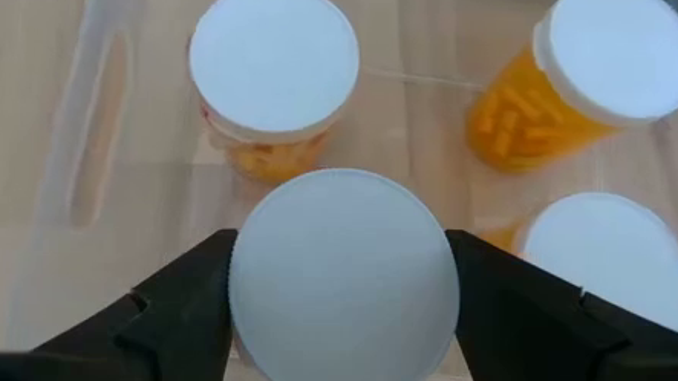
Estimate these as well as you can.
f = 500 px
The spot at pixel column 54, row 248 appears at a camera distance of 0.178 meters.
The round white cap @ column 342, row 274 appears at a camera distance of 0.095 meters.
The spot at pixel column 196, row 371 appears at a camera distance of 0.075 meters.
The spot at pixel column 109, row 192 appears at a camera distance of 0.186 meters.
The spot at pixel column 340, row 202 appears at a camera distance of 0.098 meters.
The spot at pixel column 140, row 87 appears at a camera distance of 0.197 meters.
